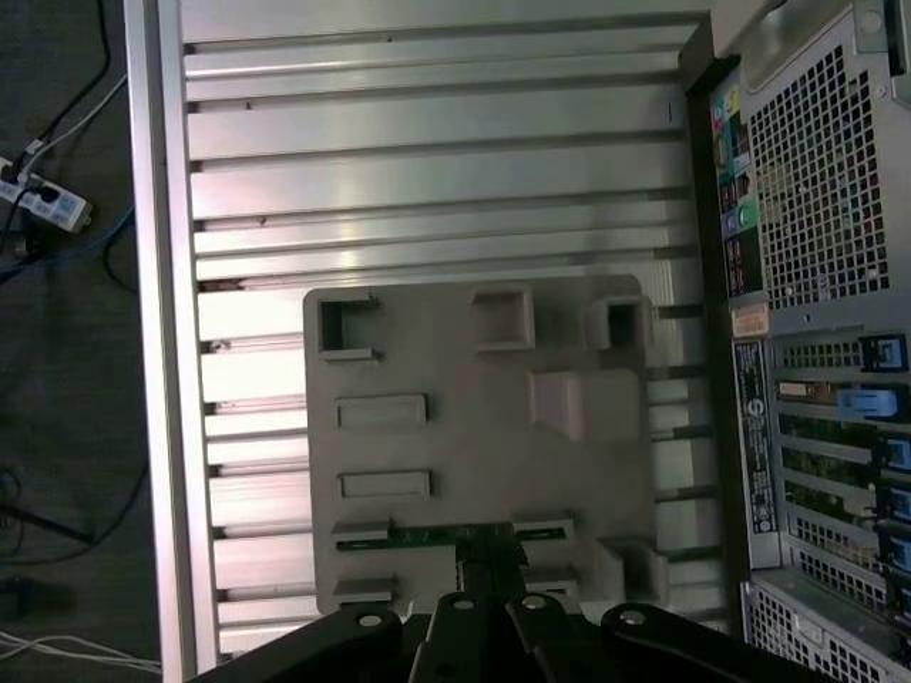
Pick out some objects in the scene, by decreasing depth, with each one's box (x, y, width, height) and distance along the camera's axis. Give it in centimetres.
1. white power strip: [0, 158, 93, 75], 117.1 cm
2. gray plastic tray: [305, 276, 360, 337], 35.6 cm

